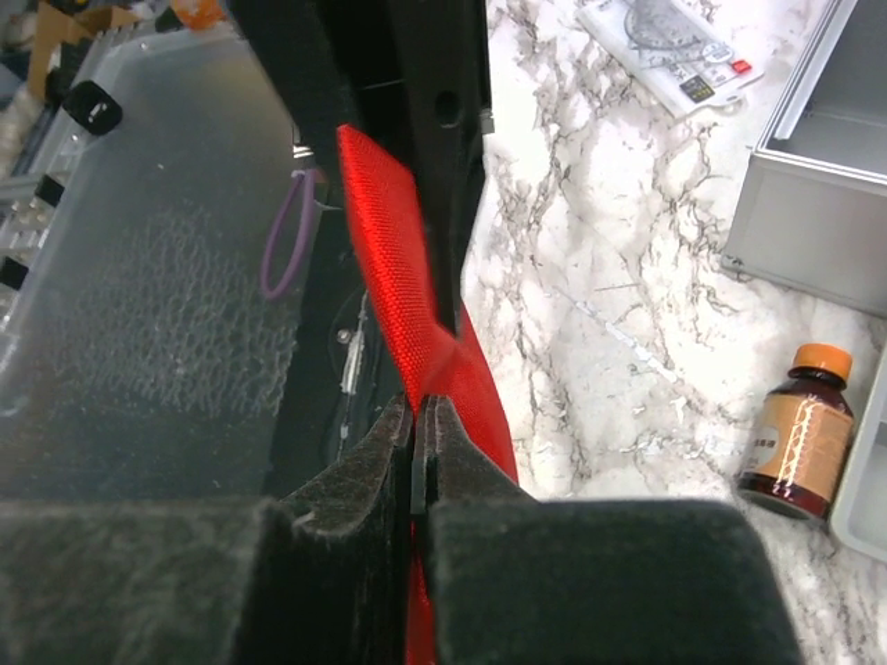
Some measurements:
- What is the longest dimension of the amber bottle at (797, 431) (centimetres)?
- Estimated 10.1 centimeters.
- what is distance of the pouch at (395, 265) to the camera
(Unit: centimetres)
- The depth is 13.5 centimeters.
